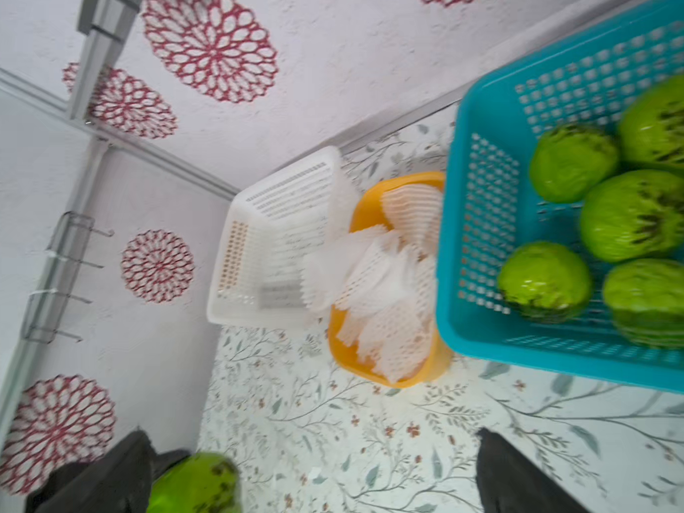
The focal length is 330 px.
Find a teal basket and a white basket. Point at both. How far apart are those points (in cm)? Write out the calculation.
Teal basket: pixel (486, 221), depth: about 34.9 cm
White basket: pixel (277, 225), depth: about 76.0 cm
Gap across the image: about 26.8 cm
Depth gap = 76.0 - 34.9 = 41.1 cm
Distance = sqrt(gap across the image^2 + depth gap^2) = sqrt(26.8^2 + 41.1^2) = 49.1 cm
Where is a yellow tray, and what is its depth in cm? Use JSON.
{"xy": [343, 358], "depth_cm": 44.6}
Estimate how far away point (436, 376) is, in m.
0.384
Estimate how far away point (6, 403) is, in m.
0.611
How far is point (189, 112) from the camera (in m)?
0.690
